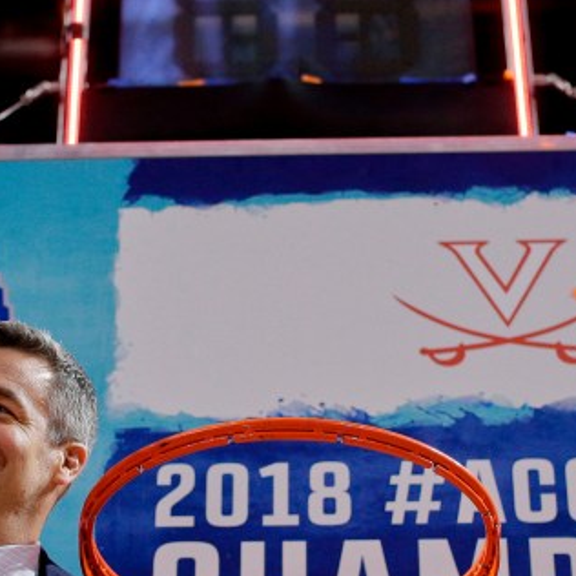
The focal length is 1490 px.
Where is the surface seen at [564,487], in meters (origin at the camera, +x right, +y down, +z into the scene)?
(0.70, 0.50, 3.77)

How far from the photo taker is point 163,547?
3679 millimetres

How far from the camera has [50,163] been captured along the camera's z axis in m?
4.43

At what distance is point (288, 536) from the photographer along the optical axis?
146 inches

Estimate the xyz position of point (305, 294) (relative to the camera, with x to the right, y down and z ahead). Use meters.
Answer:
(0.05, 0.02, 4.19)

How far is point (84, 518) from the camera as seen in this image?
3.40 m

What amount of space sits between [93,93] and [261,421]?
2113 mm

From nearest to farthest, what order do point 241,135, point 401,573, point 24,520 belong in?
point 24,520, point 401,573, point 241,135

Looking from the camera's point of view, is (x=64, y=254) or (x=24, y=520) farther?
(x=64, y=254)

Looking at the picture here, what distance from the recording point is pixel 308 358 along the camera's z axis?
13.3ft

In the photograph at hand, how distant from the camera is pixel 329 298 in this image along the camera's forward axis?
4.18 meters

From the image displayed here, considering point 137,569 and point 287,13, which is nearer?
point 137,569

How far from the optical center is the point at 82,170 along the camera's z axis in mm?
4418

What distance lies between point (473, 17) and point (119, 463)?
8.48ft

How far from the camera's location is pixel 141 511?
3748 mm

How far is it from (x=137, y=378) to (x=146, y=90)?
1.48 m

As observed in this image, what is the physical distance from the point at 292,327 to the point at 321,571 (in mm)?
762

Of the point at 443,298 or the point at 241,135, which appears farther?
the point at 241,135

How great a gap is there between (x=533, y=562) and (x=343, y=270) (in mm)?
1033

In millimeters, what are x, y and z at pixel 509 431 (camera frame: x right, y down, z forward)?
(573, 370, 3867)

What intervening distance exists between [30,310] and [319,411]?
0.84 meters

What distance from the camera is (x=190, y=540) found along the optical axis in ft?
12.1

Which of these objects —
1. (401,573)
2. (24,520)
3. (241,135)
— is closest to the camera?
(24,520)
